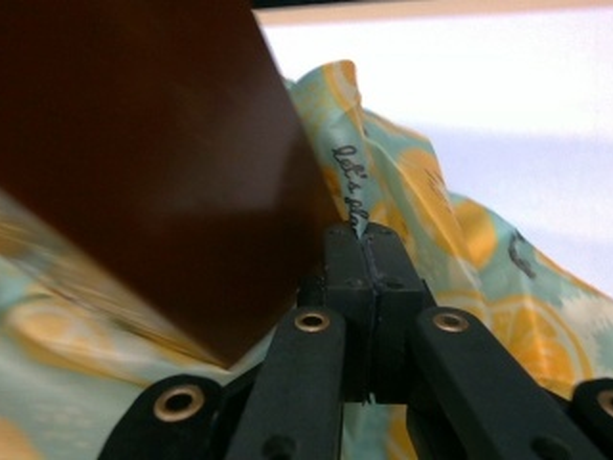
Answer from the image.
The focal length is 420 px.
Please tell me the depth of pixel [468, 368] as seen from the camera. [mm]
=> 59
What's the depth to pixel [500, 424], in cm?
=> 4.9
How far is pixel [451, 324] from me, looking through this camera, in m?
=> 0.071
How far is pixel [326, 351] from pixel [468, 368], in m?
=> 0.021
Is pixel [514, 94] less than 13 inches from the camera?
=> yes
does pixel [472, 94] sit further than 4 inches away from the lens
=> yes
